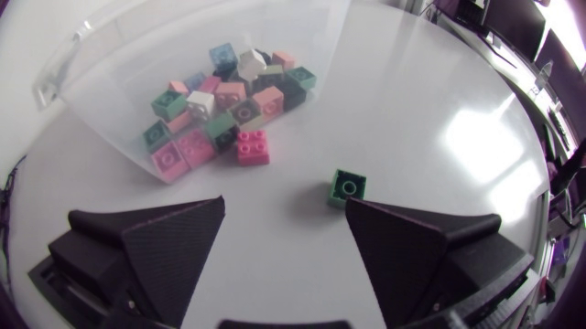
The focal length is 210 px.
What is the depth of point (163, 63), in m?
0.106
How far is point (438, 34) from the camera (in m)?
0.504
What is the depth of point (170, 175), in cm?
19.7
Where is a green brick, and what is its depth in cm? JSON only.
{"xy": [349, 183], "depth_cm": 18.8}
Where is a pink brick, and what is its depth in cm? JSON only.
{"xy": [253, 146], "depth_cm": 21.1}
